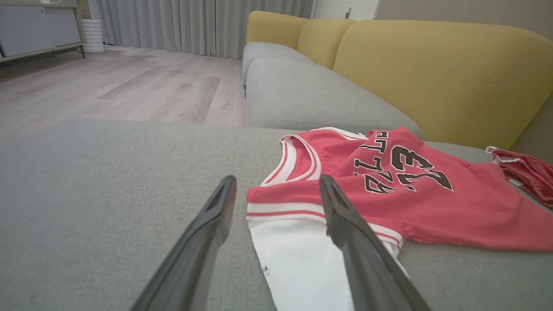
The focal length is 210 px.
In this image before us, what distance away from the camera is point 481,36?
0.590 m

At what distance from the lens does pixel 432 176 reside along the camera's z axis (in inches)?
11.68

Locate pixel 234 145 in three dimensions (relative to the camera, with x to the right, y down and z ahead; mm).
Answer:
(-67, -31, 336)

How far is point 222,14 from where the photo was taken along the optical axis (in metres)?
2.992

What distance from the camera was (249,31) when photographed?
2484mm

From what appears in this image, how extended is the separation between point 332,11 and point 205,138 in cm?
273.5

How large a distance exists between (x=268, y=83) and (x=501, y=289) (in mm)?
831

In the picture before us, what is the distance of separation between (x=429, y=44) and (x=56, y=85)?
88.48 inches

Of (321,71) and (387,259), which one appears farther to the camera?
(321,71)

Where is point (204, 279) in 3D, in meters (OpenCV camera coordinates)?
(-0.023, 0.037, 0.067)

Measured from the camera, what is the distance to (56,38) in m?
1.747

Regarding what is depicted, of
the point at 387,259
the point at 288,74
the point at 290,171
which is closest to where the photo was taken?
the point at 387,259

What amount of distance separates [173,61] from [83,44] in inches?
35.13

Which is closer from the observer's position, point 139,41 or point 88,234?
point 88,234

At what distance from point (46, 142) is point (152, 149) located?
0.163 metres

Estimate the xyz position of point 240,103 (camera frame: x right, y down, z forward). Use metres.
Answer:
(-0.279, -0.481, 1.634)

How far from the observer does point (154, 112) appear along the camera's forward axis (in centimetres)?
127.2

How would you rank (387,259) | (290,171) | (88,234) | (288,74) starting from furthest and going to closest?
(288,74)
(290,171)
(88,234)
(387,259)

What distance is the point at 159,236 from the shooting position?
18.7 cm

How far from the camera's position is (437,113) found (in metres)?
0.701

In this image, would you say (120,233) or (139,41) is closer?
(120,233)

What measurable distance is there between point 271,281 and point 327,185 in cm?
11.0

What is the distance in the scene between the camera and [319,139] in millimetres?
362
